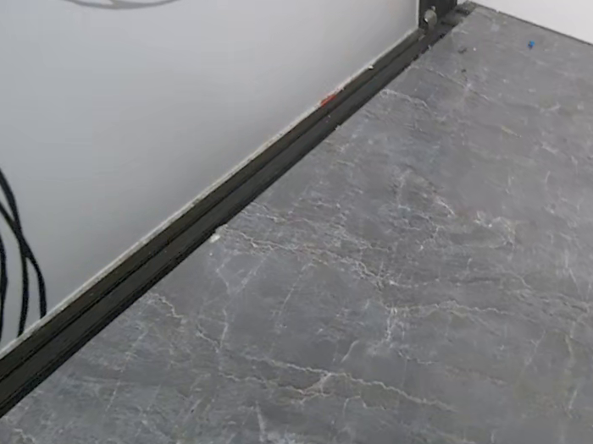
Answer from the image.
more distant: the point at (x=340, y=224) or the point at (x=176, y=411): The point at (x=340, y=224)
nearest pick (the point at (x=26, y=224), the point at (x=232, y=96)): The point at (x=26, y=224)
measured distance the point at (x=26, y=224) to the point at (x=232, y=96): 0.133 m
